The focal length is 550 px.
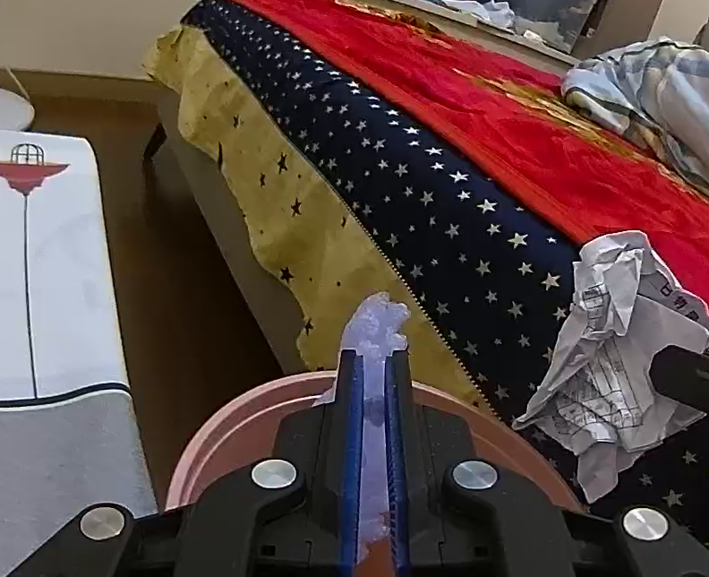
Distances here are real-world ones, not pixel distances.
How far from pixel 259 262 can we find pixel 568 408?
0.507m

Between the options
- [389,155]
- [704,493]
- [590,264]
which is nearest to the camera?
[590,264]

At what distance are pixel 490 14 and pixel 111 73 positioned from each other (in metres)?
1.474

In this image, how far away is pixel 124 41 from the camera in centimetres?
134.3

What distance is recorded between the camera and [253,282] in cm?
68.5

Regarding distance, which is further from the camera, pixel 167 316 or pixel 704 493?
pixel 167 316

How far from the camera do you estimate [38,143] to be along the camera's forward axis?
434 millimetres

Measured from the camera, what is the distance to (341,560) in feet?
0.231

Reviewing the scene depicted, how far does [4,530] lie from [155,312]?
2.368 ft

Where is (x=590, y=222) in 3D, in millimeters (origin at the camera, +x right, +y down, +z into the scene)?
(165, -44, 360)

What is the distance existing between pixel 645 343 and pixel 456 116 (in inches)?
13.18

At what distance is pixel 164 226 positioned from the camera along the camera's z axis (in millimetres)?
1086

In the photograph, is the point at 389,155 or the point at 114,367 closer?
the point at 114,367

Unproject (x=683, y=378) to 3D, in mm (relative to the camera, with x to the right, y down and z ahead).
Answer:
(116, 35, 170)

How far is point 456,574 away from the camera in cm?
7.0

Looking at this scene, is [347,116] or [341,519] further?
[347,116]

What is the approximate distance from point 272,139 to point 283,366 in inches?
10.31

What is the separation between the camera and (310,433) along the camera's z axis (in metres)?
0.096

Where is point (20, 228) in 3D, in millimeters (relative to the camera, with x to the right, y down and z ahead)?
(-244, -37, 348)

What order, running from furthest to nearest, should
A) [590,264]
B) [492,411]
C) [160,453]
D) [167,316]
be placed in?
1. [167,316]
2. [160,453]
3. [492,411]
4. [590,264]

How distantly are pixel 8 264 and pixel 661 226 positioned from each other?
47.5cm

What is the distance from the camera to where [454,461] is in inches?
3.50

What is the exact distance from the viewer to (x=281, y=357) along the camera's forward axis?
62.1 cm
